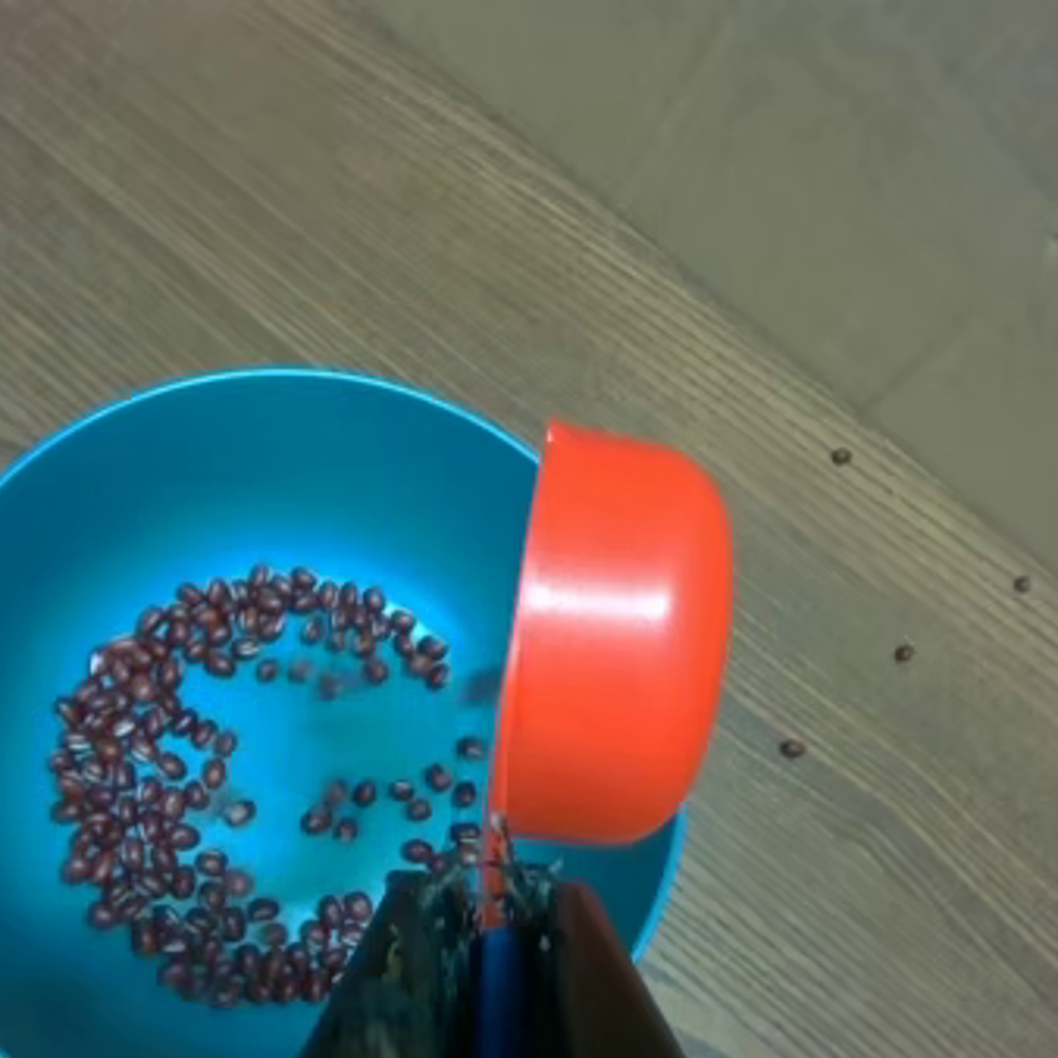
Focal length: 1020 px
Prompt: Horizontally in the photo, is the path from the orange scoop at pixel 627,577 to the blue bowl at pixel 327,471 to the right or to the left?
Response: left

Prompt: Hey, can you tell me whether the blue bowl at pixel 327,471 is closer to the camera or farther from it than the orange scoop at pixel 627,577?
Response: farther

